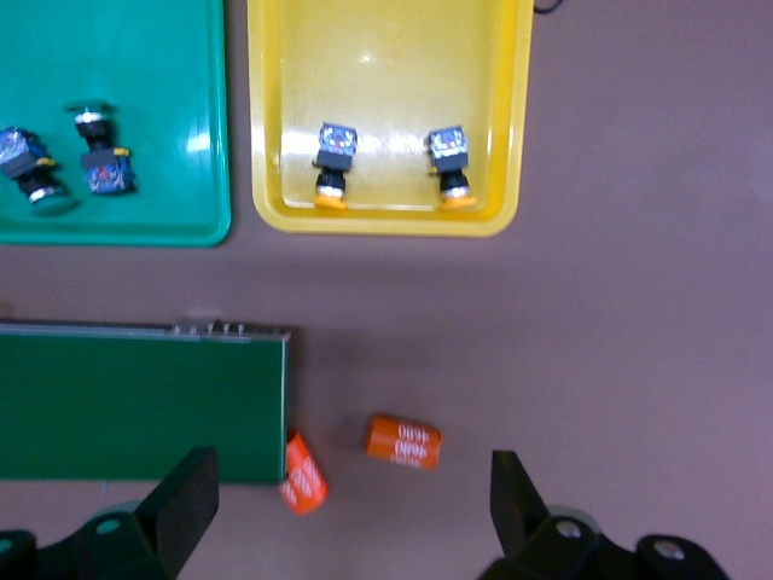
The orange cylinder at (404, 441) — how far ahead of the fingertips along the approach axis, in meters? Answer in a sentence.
Along the gripper's pointing direction, the orange cylinder at (404, 441) lies ahead of the fingertips by 0.330 meters.
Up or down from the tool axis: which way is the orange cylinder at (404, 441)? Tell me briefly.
It's down in the gripper's frame.
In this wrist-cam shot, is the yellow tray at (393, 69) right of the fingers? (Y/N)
Y
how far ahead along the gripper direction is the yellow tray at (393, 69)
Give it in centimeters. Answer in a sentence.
The remaining forward travel before the fingers are even with the yellow tray at (393, 69) is 33.5 centimeters.
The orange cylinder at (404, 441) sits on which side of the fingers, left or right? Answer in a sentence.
In this image, the orange cylinder at (404, 441) sits on the gripper's right.
